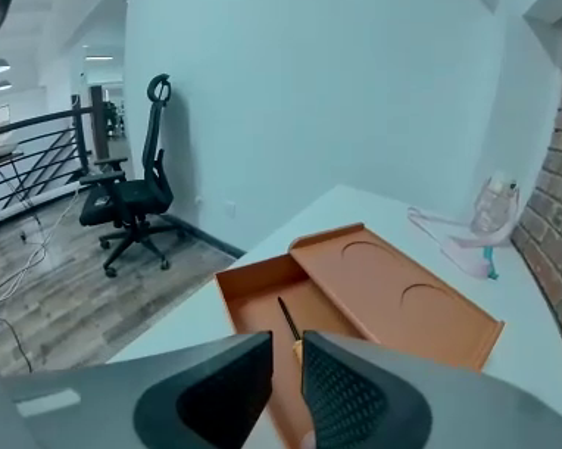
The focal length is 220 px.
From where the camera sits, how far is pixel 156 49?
47.70 inches

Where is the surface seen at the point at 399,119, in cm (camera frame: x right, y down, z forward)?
(43.1, -38.5, 70.5)

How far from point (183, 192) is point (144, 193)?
31.2cm

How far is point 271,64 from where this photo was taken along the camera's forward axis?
87.9 cm

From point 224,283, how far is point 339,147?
78.1 centimetres

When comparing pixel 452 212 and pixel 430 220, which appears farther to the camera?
pixel 452 212

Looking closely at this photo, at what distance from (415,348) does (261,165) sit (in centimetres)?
106.7

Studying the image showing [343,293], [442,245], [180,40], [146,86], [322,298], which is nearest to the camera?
[343,293]

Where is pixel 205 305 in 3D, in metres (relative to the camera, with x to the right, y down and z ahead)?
(-0.105, 0.112, 0.289)

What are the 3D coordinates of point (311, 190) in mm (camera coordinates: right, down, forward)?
(141, -160, 1026)

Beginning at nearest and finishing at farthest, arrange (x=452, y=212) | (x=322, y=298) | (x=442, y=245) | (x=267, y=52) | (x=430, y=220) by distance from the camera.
(x=322, y=298) → (x=442, y=245) → (x=430, y=220) → (x=452, y=212) → (x=267, y=52)

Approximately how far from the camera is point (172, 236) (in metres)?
1.754

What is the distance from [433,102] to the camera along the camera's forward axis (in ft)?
2.029

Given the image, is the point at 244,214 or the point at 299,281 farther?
the point at 244,214

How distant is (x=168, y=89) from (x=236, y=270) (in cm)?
142.4

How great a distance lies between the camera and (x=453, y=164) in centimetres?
65.1

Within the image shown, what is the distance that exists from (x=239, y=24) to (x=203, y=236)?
139.6cm

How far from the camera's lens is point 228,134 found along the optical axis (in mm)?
1164

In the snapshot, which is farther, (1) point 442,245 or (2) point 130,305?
(2) point 130,305

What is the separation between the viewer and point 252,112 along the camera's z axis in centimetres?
103.1

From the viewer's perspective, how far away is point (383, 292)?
9.34 inches

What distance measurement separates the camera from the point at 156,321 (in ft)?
3.531

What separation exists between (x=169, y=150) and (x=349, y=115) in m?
1.297
